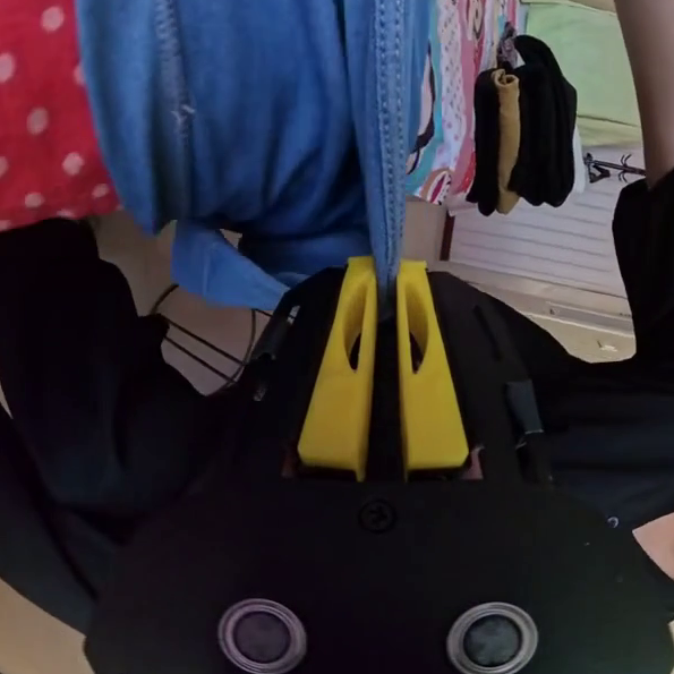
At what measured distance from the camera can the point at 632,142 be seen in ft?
3.934

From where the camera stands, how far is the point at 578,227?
183.5 cm

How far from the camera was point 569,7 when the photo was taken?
872mm

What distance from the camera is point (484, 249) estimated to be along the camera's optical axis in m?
2.319

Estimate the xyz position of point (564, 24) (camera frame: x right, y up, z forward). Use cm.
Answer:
(132.6, 184.3, 95.6)

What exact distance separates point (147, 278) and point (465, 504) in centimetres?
80.4

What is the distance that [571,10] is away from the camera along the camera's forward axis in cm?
87.8

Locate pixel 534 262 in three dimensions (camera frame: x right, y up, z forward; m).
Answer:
(1.539, 0.540, 2.145)

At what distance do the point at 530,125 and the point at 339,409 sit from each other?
2.124 ft

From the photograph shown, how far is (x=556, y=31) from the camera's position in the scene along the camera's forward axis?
1.005 m

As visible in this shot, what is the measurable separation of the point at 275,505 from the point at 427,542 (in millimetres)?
28

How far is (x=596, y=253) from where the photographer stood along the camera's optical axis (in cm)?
183.3

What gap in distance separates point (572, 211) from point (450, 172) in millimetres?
2251

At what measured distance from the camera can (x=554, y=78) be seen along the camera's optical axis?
369mm

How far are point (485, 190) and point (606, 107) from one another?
173.0cm

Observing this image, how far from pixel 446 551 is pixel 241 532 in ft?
0.117

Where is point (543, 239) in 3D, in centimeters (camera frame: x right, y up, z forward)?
(157.2, 69.8, 203.0)

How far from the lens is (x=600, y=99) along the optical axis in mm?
1110
